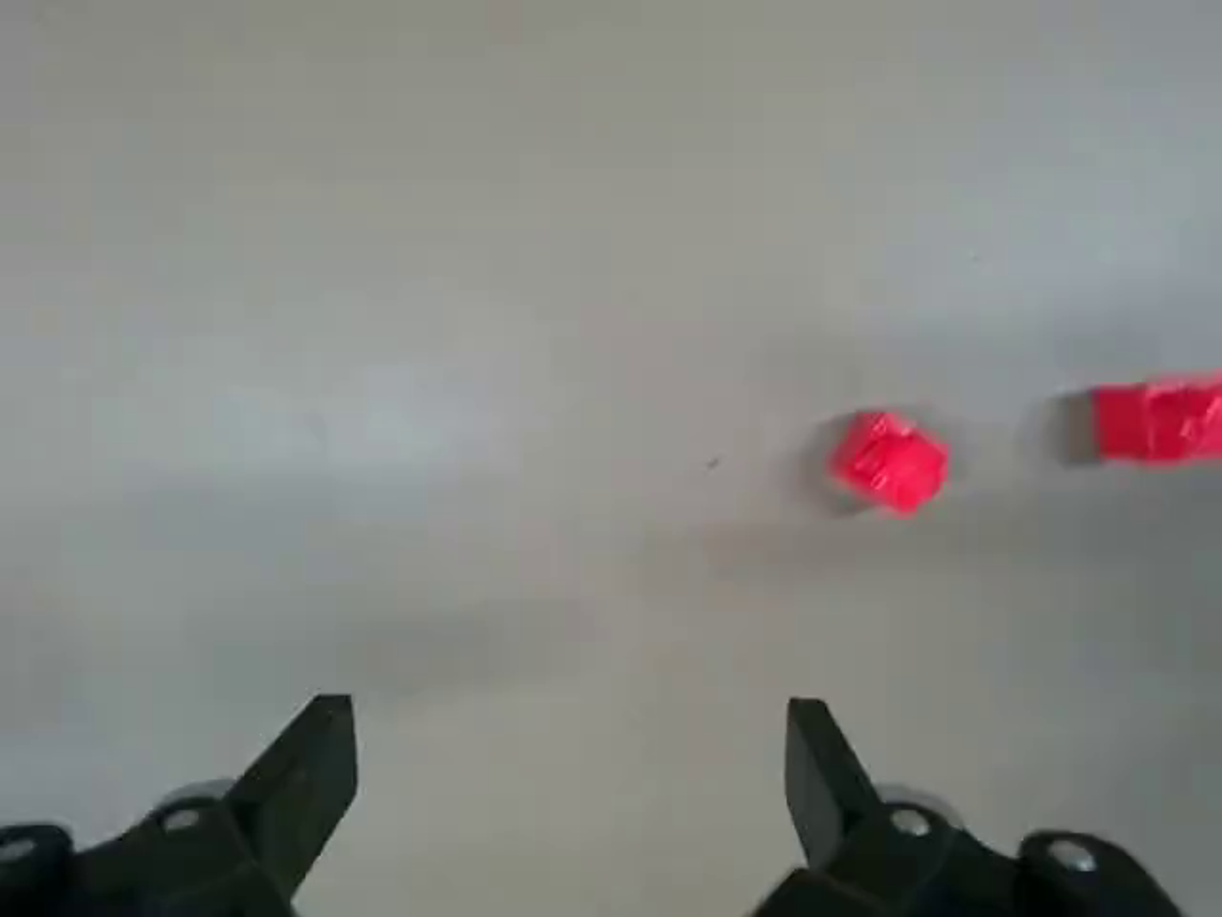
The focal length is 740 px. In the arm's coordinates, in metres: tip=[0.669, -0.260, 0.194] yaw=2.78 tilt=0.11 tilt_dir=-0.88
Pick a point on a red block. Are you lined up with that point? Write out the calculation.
Red block: pixel (892, 463)
Spot straight below the gripper: (642, 544)
Gap right in the image ≈ 0.103 m
Gap up in the image ≈ 0.042 m
Image right, in the arm's axes = (cos(yaw), sin(yaw)) = (cos(2.78), sin(2.78)) = (-0.935, 0.354)
Image up, in the arm's axes = (-sin(yaw), cos(yaw)) = (-0.354, -0.935)
Move = gap right · image right + gap up · image up = 0.103 · (-0.935, 0.354) + 0.042 · (-0.354, -0.935) = (-0.111, -0.003) m
New position = tip + move = (0.669, -0.260) + (-0.111, -0.003) = (0.558, -0.263) m
Distance to move = √((-0.111)² + (-0.003)²) = 0.111 m
Lined up (within 0.02 m)? 0.111 ≥ 0.02, so no
